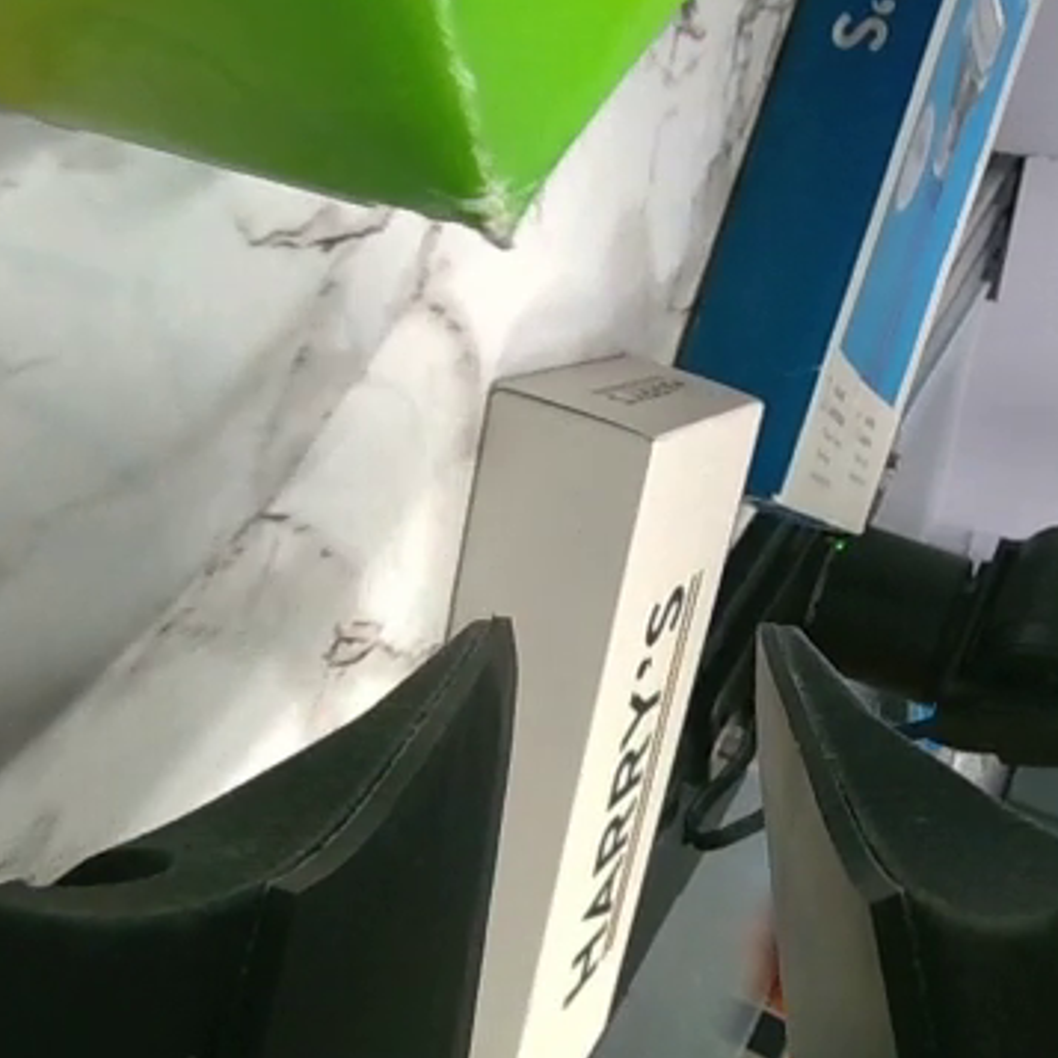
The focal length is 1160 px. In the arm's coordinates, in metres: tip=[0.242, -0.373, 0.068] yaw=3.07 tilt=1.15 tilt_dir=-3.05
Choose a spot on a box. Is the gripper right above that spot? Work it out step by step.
Box: at (611, 460)
Spot straight below the gripper: (298, 532)
Error right in the image ≈ 0.046 m
Error up in the image ≈ -0.012 m (as if seen from straight overhead; perspective puts the point's pixel above the landing spot)
Image right, in the arm's axes = (cos(yaw), sin(yaw)) = (cos(3.07), sin(3.07)) = (-0.997, 0.072)
Image up, in the arm's axes = (-sin(yaw), cos(yaw)) = (-0.072, -0.997)
Move = error right × image right + error up × image up = 0.046 × (-0.997, 0.072) + (-0.012) × (-0.072, -0.997) = (-0.045, 0.015) m
Goal = tip + move = (0.242, -0.373) + (-0.045, 0.015) = (0.197, -0.358) m
Distance to move = √((-0.045)² + 0.015²) = 0.047 m
Lined up (within 0.02 m)? 0.047 ≥ 0.02, so no
